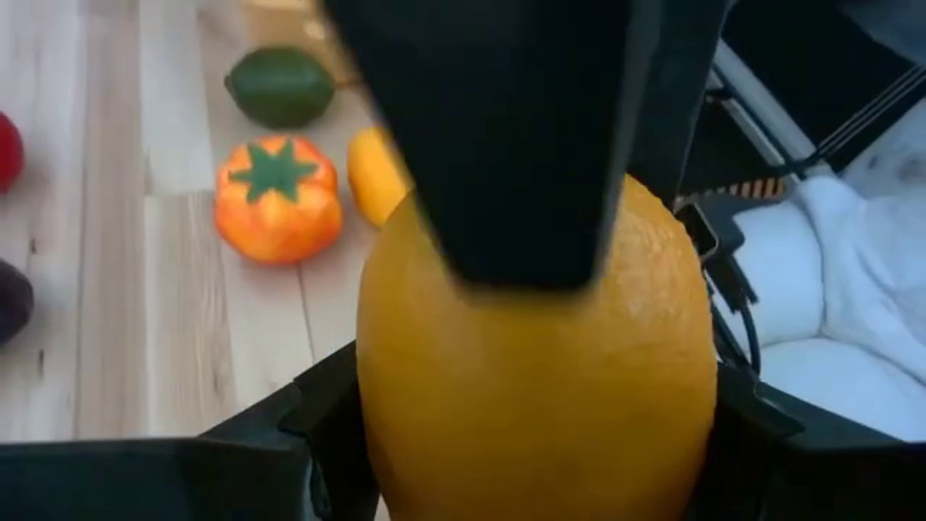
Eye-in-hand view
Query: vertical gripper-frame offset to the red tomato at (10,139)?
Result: In the gripper frame, the vertical correction needed to align with the red tomato at (10,139) is 3.1 centimetres up.
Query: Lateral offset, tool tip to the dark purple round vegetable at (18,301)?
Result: Seen from the wrist camera, the dark purple round vegetable at (18,301) is offset from the fingertips by 24.1 centimetres left.
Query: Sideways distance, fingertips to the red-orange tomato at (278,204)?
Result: The lateral shift required before the jaws line up with the red-orange tomato at (278,204) is 11.7 centimetres left.
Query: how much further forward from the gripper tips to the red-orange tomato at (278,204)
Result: The forward offset of the red-orange tomato at (278,204) from the gripper's fingertips along the approach axis is 16.2 centimetres.
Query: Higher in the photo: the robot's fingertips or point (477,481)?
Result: The robot's fingertips are higher in the photo.
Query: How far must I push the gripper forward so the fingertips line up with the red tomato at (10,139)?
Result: The approach depth from the fingertips to the red tomato at (10,139) is about 18.7 centimetres.
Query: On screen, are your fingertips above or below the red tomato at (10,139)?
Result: In the picture, the fingertips are below the red tomato at (10,139).
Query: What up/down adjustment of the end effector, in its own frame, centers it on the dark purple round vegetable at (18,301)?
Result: The up/down offset of the dark purple round vegetable at (18,301) from the tool axis, in the gripper's frame, is 4.3 centimetres down.
